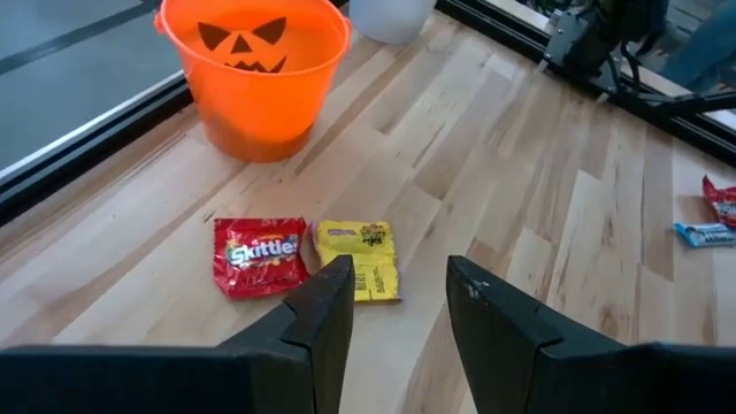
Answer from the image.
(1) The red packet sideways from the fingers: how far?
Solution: Left 98 millimeters
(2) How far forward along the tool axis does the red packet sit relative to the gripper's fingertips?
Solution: 173 millimeters
